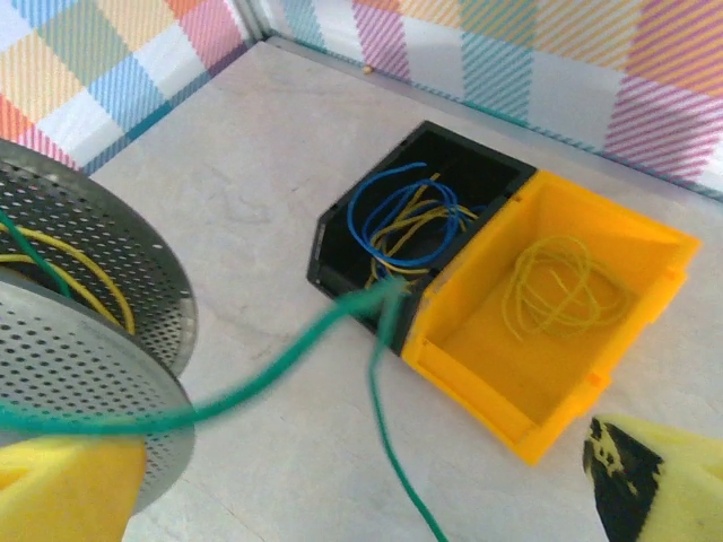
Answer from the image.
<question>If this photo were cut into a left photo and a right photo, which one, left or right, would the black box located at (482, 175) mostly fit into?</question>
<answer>right</answer>
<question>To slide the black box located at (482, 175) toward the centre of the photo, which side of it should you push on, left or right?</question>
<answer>right</answer>
